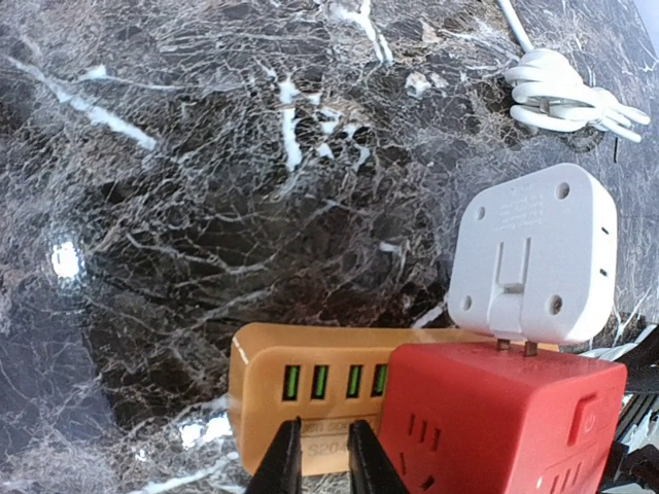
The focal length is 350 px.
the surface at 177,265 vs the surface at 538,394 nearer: the surface at 538,394
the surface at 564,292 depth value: 82 millimeters
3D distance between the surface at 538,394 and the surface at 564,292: 34 millimeters
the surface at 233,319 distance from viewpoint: 128 millimeters
